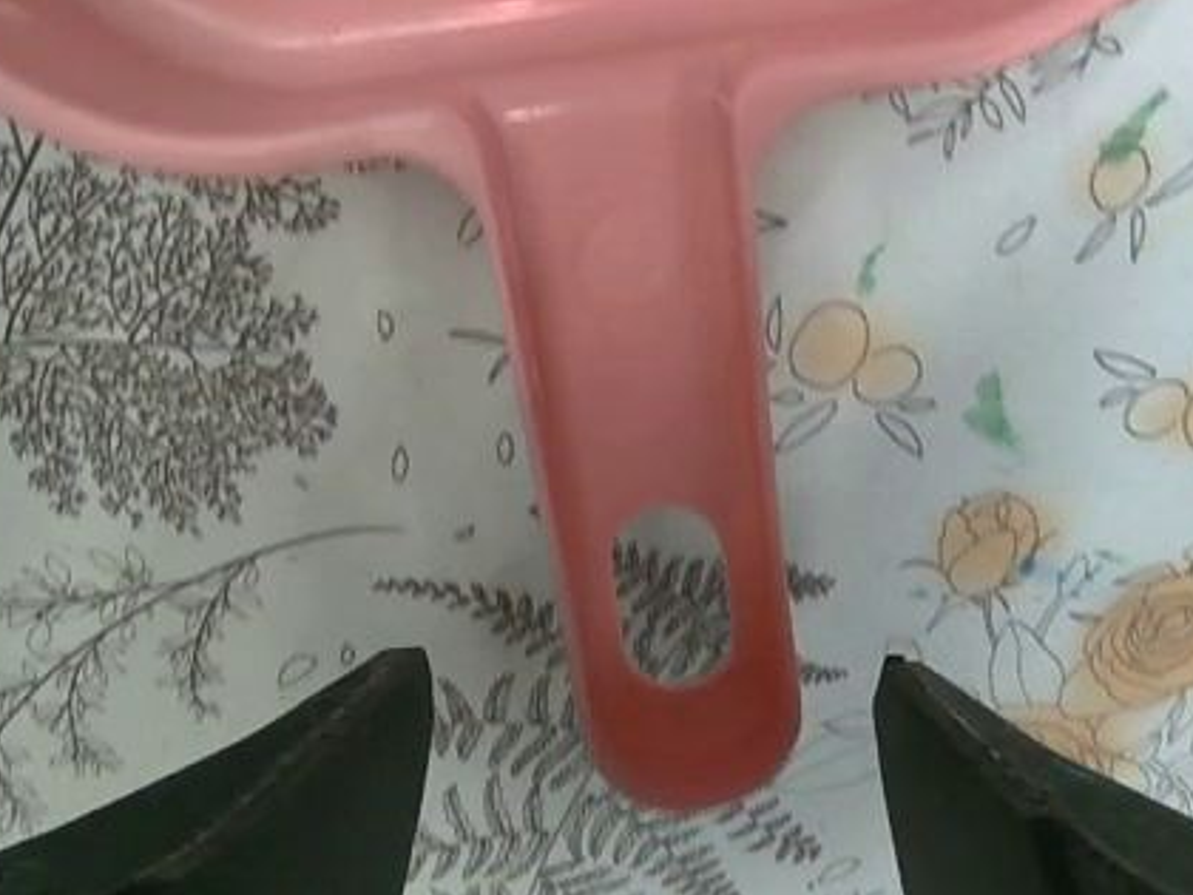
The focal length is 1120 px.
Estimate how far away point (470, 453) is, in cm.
16.1
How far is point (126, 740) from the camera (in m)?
0.188
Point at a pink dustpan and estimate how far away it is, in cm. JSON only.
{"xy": [580, 32], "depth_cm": 12.7}
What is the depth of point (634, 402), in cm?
11.1
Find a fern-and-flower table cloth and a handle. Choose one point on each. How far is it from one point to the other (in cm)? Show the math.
Fern-and-flower table cloth: pixel (1180, 325), depth ≈ 15.6 cm
Handle: pixel (617, 217), depth ≈ 10.5 cm
Gap in the image plane ≈ 7.7 cm
Depth gap = 15.6 - 10.5 = 5.1 cm
Straight-line distance = √(gap in the image plane² + depth gap²) = √(7.7² + 5.1²) = 9.2 cm
